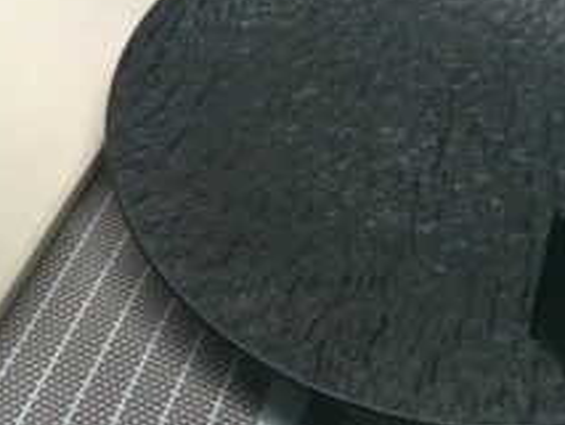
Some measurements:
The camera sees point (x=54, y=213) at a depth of 18.2 cm.
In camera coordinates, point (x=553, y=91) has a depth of 22.1 cm.
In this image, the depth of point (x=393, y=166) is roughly 20.3 cm.
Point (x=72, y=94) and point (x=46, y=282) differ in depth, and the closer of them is point (x=46, y=282).
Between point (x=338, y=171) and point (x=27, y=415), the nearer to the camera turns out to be point (x=27, y=415).
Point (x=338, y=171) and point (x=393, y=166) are 1.9 cm apart.
